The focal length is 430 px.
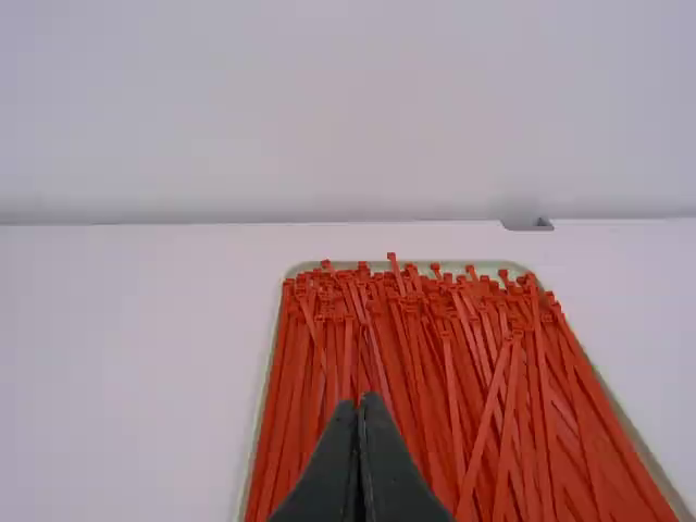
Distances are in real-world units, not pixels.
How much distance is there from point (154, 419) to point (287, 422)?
9.7 centimetres

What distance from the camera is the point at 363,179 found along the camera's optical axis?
559mm

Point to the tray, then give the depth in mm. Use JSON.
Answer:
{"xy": [519, 269], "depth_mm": 460}

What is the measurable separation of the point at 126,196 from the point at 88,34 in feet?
0.619

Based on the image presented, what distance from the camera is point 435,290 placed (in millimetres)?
415

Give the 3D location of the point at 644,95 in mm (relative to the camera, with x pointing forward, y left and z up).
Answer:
(519, -354, 210)

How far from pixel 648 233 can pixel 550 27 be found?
28.8 cm

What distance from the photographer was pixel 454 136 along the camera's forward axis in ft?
1.755

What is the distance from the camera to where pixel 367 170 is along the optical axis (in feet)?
1.814

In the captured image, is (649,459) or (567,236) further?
(567,236)

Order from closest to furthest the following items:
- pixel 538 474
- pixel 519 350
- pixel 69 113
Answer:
pixel 538 474
pixel 519 350
pixel 69 113

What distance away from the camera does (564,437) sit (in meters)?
0.284

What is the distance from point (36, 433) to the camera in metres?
0.292

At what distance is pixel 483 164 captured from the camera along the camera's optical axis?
0.557 metres

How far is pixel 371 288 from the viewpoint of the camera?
1.369ft

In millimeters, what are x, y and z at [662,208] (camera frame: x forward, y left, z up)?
(605, -440, 82)

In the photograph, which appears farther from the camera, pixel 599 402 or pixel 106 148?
pixel 106 148

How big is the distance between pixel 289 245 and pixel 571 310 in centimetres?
31.3
